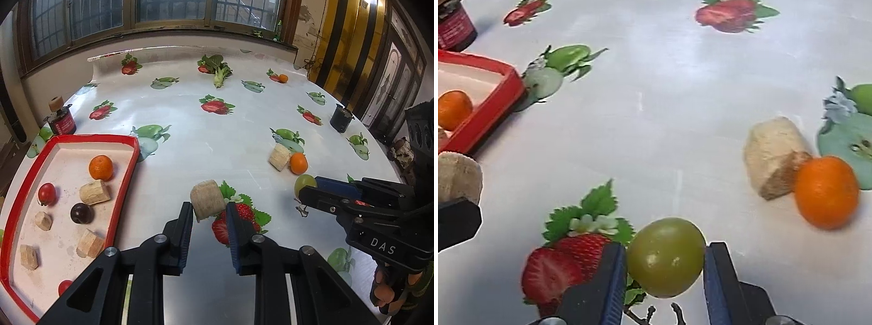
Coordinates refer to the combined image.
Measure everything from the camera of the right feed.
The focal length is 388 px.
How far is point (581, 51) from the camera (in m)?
0.341
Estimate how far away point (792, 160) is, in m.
0.182
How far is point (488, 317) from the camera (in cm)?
19.0
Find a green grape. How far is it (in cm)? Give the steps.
Pixel: (666, 257)
Endpoints: (638, 285), (696, 227)
Apparent size = √((696 − 638)² + (285 − 227)²) = 82 px
Actual size ≈ 2.7 cm
Distance from the camera = focal length × actual size ÷ apparent size = 388 × 2.7 ÷ 82 = 12.8 cm
